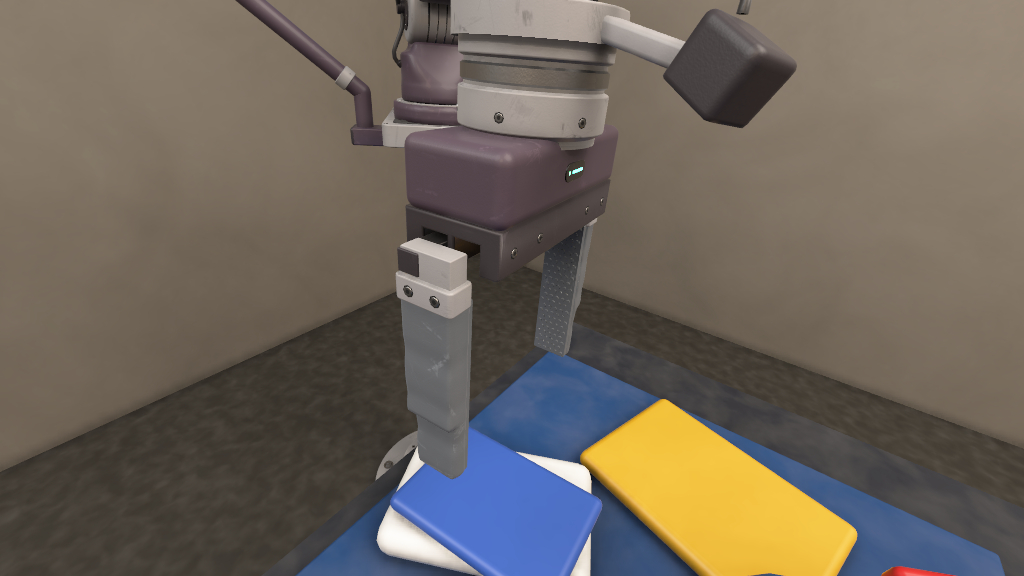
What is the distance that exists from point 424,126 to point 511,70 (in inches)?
18.30

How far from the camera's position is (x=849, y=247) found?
1.566 metres

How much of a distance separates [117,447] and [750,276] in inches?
89.98

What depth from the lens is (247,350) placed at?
1.606 m

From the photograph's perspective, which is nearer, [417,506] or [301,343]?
[417,506]

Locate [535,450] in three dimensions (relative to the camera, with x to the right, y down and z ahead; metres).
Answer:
(0.022, 0.149, 0.391)

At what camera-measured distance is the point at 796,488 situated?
356 millimetres

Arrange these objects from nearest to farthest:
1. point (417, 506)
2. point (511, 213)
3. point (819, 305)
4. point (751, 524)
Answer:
point (511, 213) → point (417, 506) → point (751, 524) → point (819, 305)

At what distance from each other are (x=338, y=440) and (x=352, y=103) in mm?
1217

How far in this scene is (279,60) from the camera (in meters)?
1.373

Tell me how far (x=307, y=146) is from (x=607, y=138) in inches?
63.23

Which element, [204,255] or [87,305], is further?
[204,255]

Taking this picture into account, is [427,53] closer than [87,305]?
Yes

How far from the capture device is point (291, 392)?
1.479 metres

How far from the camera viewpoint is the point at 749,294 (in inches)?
71.94

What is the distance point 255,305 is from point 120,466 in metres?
0.598

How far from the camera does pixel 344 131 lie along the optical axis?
5.367 ft

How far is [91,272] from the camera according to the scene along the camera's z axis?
116.6cm

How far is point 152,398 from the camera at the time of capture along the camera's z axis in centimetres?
139.4

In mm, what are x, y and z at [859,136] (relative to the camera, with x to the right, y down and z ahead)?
(1177, -513, 1443)

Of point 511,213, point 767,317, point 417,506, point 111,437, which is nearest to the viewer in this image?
point 511,213

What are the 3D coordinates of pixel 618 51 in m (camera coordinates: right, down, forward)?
(0.448, -0.995, 1.792)

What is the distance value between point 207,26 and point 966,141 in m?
2.267
